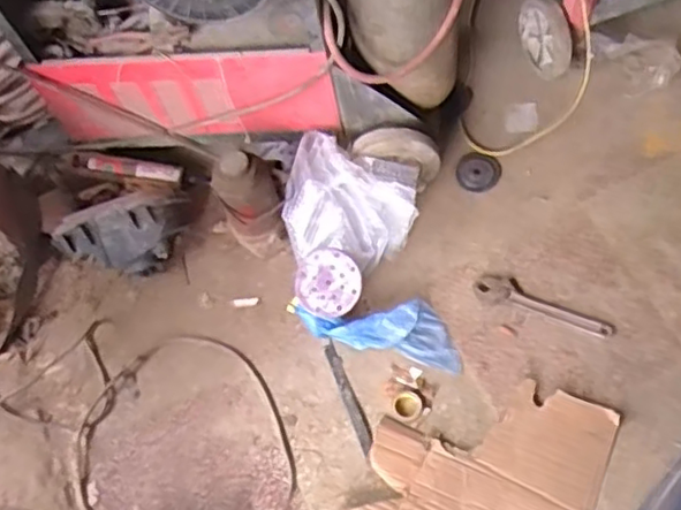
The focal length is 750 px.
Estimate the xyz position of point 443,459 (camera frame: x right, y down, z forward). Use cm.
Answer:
(19.5, 39.1, 140.7)

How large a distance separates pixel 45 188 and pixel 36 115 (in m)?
0.250

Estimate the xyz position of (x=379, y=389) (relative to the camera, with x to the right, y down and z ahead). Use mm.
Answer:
(78, 269, 1485)

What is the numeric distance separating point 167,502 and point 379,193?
730mm

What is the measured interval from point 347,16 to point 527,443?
2.870ft

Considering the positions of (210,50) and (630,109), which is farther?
(630,109)

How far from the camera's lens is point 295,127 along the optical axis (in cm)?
157.9

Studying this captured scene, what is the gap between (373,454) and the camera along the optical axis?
142.6cm

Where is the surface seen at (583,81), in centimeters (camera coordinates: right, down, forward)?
(54.5, -39.0, 167.0)

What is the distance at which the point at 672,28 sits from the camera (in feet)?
5.714

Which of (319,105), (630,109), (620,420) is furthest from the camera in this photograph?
(630,109)

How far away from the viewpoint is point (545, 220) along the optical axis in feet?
5.269

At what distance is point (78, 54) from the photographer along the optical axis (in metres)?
1.516

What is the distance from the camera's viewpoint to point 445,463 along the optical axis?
140.2 cm

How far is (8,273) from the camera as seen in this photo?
1.639 m

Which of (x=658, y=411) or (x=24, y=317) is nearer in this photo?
(x=658, y=411)

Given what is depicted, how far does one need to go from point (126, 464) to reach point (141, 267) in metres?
0.408

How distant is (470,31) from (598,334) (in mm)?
801

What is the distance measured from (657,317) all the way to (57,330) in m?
1.251

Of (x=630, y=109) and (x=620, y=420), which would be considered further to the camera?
(x=630, y=109)

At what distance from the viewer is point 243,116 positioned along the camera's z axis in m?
1.571

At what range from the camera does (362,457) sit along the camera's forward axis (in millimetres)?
1430

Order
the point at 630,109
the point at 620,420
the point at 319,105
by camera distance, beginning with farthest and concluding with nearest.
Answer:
the point at 630,109 > the point at 319,105 > the point at 620,420
